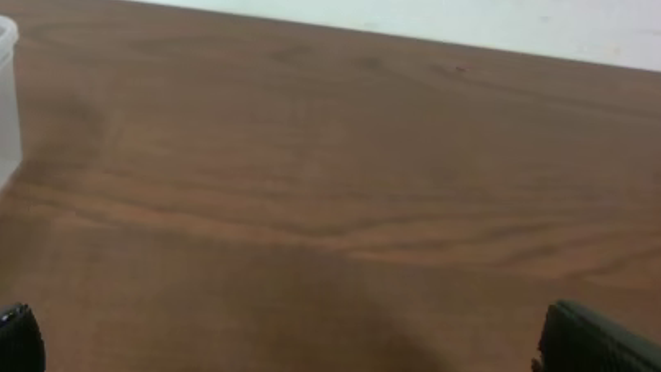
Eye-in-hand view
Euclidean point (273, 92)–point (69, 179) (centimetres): 19.3
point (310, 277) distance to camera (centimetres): 31.5
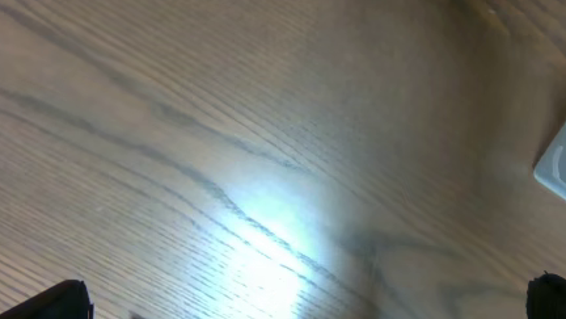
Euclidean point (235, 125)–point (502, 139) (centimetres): 22.8
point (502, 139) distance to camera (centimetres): 34.5
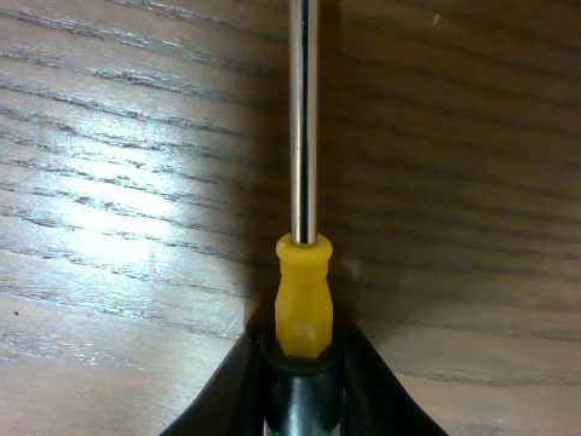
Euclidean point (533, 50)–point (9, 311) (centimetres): 12.0
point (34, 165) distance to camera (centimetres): 7.4
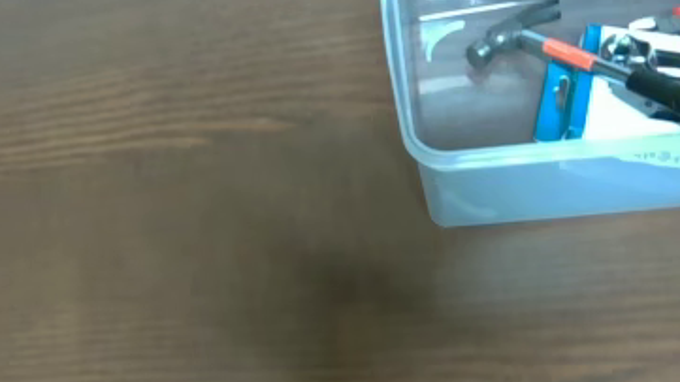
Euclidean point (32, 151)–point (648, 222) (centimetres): 40.5
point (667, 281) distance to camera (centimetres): 32.8
